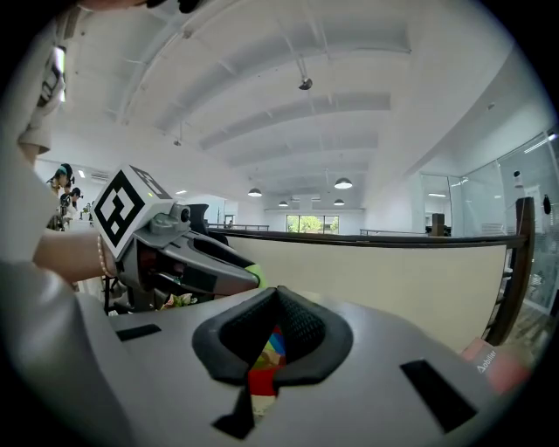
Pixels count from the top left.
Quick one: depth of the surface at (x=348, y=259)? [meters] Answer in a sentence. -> Its depth is about 0.44 m.
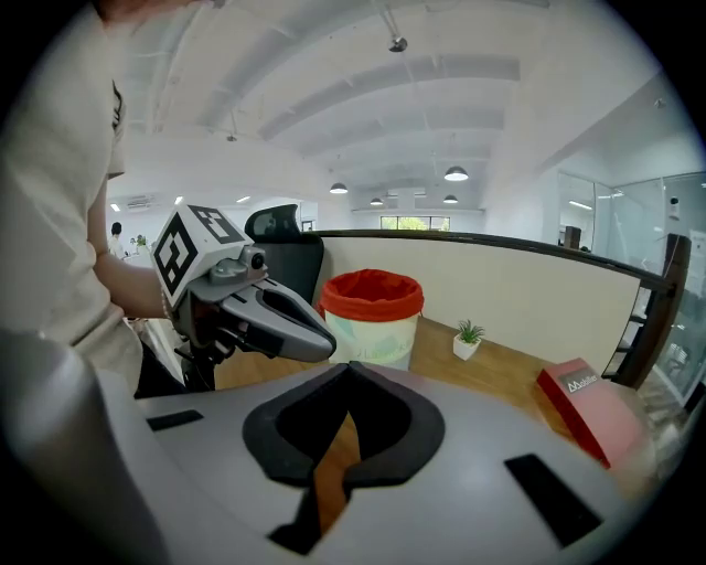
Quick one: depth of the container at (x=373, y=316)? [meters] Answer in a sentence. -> Its depth is about 0.22 m.
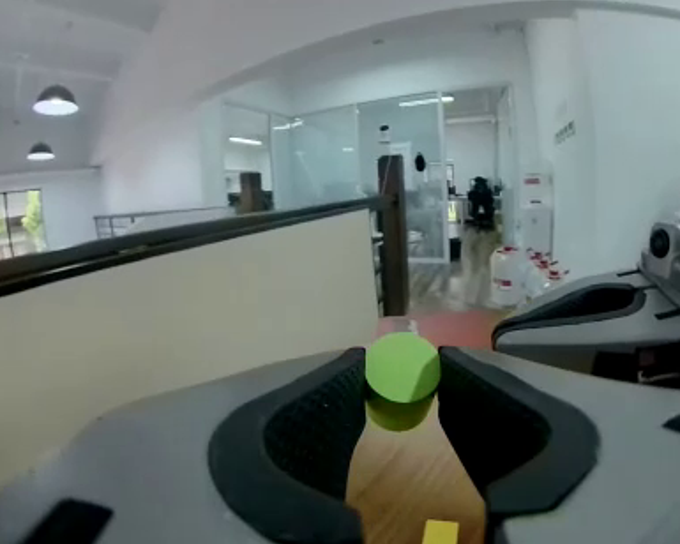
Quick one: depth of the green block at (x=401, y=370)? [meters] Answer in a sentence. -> Its depth is about 0.11 m.
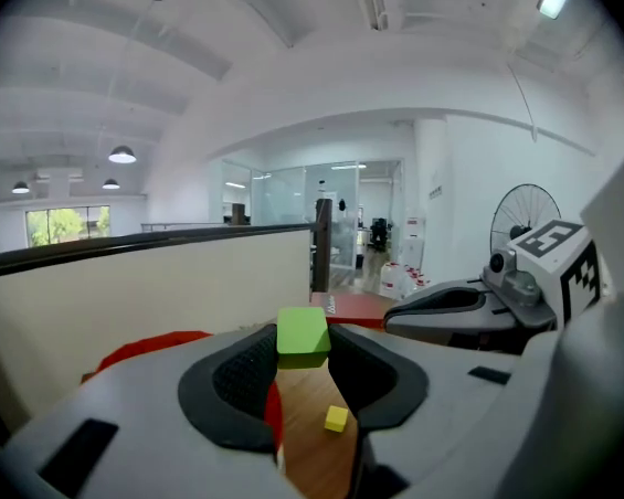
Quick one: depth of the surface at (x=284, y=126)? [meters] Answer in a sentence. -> Its depth is about 1.67 m.
